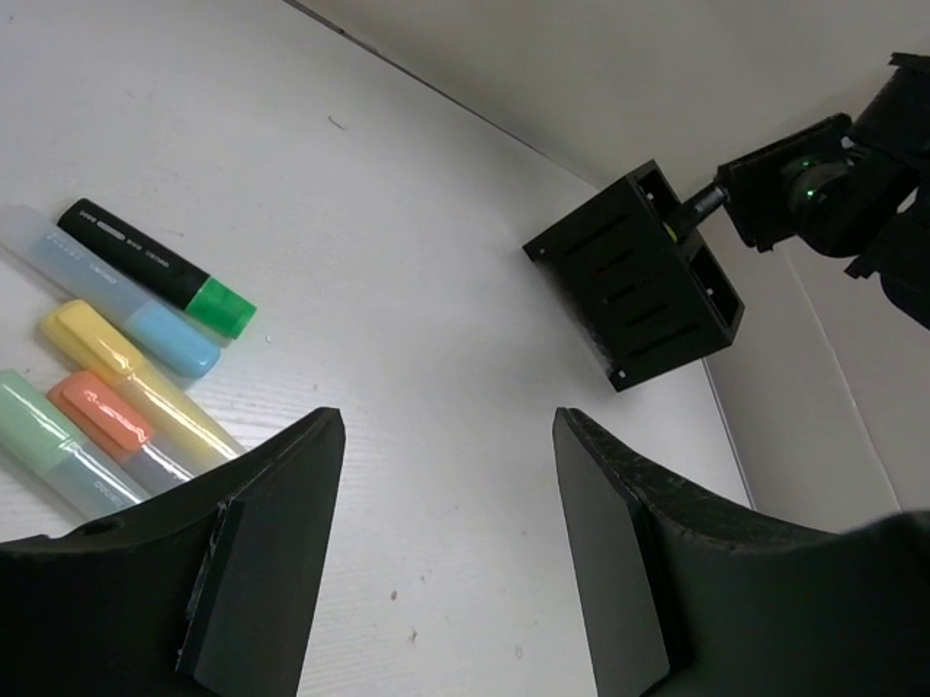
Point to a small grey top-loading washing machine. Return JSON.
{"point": null}
Point to the yellow marker, then give the depth in cm. Return JSON.
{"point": [134, 375], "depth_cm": 27.6}
Find a green cap and give the pixel. Return JSON.
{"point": [221, 308]}
Where in the image can you see an orange marker? Return JSON.
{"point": [105, 413]}
Find a pale blue marker. Give the pixel, then the depth in cm. Return JSON.
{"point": [131, 308], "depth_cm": 28.7}
